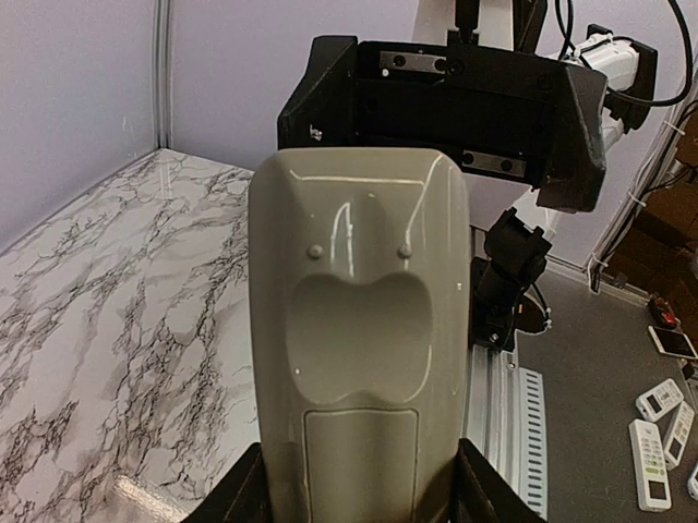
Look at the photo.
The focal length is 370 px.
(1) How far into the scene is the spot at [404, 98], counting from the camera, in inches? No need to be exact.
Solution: 6 in
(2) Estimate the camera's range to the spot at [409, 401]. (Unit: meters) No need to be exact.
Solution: 0.07 m
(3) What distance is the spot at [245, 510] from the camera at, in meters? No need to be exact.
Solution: 0.06 m
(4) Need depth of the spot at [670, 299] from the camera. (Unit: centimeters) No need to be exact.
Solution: 149 cm
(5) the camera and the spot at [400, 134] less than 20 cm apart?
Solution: yep
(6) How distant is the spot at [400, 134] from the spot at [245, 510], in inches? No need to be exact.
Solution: 6 in
